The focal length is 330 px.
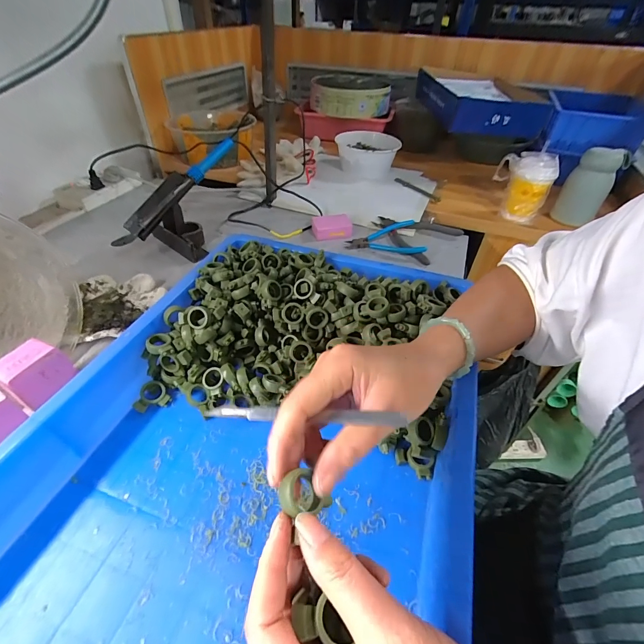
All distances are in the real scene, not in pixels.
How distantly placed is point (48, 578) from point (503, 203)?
3.012 ft

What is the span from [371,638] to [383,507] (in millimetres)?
177

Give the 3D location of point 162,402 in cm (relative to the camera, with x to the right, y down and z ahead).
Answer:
(-18.2, 9.2, 38.1)

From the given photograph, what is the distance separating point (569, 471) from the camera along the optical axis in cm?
115.7

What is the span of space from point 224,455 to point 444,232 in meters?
0.600

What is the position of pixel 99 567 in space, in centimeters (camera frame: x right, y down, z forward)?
(-18.5, 20.4, 27.7)

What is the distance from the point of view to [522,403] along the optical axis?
833mm

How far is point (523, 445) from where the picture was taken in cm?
110.8

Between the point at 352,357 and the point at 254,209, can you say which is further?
the point at 254,209

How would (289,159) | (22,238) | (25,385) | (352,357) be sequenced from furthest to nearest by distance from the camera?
(289,159) > (22,238) > (25,385) > (352,357)

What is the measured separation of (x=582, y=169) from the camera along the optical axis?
0.655 m

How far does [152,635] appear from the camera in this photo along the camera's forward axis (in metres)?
0.247

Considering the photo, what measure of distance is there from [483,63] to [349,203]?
0.688m

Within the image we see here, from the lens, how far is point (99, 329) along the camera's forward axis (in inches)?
18.50

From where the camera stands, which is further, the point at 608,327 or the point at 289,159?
the point at 289,159

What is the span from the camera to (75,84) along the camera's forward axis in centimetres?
81.1

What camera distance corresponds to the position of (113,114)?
911mm

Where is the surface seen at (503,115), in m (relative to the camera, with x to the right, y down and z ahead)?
(0.422, -0.479, 0.773)

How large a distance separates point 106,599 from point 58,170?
38.19 inches

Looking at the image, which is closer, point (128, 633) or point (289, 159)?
point (128, 633)

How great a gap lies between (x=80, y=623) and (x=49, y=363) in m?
0.241

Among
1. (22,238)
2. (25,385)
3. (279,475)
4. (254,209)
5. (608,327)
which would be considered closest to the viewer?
(279,475)

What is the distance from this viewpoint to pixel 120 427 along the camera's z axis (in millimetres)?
363
